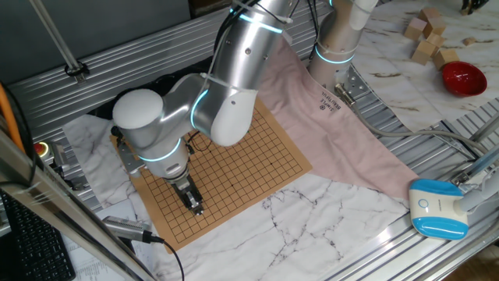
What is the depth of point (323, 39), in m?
1.064
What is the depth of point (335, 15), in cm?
97.9
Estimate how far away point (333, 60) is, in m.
1.100
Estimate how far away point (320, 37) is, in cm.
107.2
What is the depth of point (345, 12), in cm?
94.3
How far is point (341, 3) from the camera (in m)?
0.930
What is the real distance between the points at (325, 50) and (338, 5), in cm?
16.2
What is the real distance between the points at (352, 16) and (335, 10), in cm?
5.4
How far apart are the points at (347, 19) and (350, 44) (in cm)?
10.5
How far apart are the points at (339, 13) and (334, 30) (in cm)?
5.6
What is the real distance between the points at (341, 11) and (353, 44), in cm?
13.8
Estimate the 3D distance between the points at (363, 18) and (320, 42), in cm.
15.2
